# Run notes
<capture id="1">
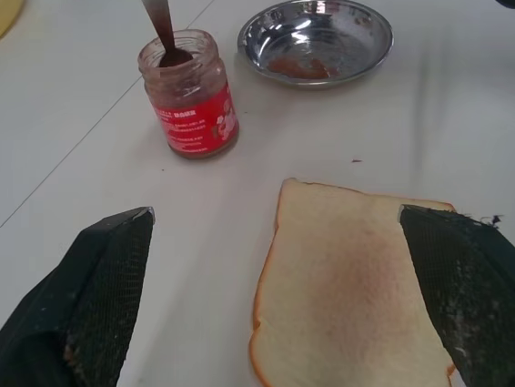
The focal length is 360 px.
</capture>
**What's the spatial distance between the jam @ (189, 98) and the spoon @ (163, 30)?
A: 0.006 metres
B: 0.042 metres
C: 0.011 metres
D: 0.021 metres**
B

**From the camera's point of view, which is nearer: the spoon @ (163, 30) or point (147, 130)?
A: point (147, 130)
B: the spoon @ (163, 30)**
B

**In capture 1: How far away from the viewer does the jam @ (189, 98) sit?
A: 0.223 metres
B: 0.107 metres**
A

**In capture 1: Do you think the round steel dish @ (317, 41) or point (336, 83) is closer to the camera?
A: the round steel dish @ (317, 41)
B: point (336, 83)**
B

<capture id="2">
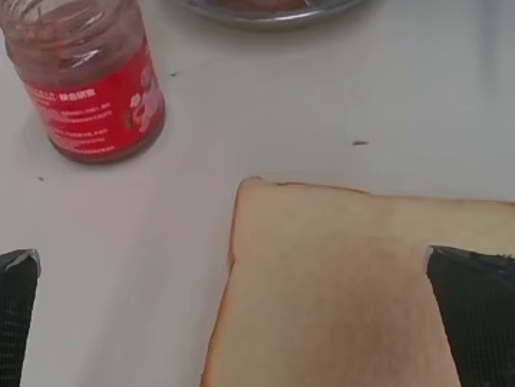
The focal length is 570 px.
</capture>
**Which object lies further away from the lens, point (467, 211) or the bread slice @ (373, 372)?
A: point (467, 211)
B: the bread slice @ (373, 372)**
A

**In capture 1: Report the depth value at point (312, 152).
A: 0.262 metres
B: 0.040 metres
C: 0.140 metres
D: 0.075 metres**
A

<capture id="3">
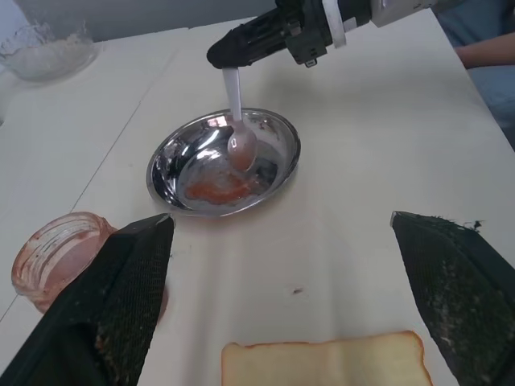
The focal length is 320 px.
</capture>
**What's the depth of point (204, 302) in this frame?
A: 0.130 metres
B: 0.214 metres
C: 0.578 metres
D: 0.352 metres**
B

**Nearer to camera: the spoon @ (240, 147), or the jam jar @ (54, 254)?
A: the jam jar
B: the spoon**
A

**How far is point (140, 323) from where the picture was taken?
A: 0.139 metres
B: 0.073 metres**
B

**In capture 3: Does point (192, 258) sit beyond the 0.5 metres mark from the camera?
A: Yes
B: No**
B

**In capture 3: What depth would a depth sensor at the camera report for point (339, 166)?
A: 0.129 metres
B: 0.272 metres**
B

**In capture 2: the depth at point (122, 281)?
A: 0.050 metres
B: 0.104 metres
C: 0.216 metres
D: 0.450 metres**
C

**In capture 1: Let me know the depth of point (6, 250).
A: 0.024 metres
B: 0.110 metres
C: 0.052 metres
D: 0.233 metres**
D

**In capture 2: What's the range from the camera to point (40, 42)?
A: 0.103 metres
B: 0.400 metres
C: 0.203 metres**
C

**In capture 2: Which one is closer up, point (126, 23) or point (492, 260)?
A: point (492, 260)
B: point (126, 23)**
A

